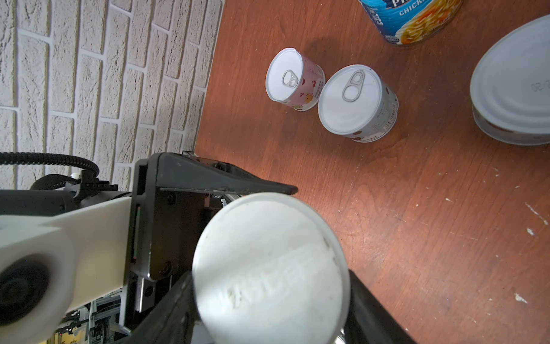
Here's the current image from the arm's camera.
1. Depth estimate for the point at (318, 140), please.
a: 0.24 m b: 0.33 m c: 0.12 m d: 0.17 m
b
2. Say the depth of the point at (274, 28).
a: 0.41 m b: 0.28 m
a
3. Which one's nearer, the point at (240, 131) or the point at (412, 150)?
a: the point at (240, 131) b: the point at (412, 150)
b
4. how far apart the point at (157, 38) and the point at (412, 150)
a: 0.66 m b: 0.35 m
a
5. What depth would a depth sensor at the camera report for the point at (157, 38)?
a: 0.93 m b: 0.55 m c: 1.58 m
b
